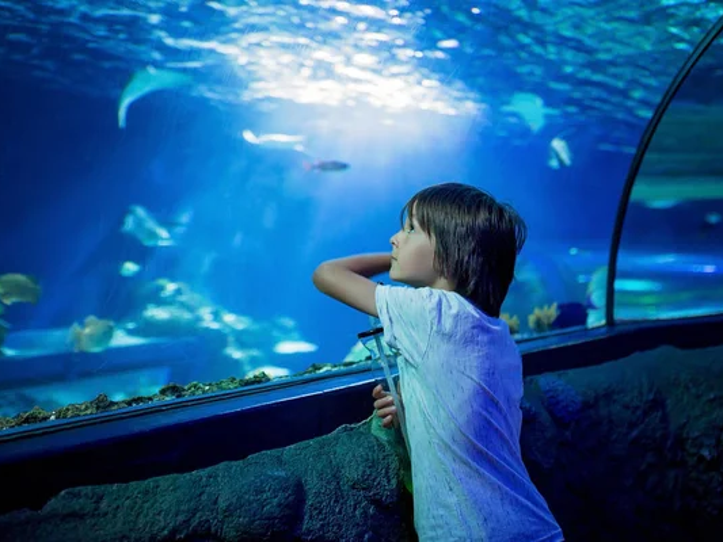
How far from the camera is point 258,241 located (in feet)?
135

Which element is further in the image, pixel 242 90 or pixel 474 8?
pixel 242 90

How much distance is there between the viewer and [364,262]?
186 cm

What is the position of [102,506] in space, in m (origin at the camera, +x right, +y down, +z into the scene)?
(-0.77, 0.70, 1.54)

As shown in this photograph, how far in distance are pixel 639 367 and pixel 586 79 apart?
37.6 ft

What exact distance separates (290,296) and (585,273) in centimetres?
3755

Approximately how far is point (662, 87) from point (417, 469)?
11.8 meters

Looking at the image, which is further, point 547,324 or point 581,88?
point 581,88

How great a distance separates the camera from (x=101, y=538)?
4.78 ft

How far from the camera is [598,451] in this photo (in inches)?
111

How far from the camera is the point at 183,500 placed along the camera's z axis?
64.1 inches

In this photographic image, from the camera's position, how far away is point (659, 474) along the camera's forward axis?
9.49ft

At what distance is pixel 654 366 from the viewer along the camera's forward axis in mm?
3189

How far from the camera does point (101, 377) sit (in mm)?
5940

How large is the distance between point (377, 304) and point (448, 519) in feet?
2.14

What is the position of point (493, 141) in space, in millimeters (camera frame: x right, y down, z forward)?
(6303, -6200, 24456)

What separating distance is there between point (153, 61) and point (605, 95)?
11.8 m

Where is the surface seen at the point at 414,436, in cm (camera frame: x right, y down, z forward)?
(16, 51, 158)

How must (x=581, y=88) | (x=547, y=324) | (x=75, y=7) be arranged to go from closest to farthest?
1. (x=547, y=324)
2. (x=75, y=7)
3. (x=581, y=88)

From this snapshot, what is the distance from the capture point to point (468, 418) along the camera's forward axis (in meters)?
1.48

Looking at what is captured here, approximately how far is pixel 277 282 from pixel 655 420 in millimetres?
46184

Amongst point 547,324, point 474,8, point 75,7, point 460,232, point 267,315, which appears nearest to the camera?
point 460,232

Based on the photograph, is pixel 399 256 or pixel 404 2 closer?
pixel 399 256
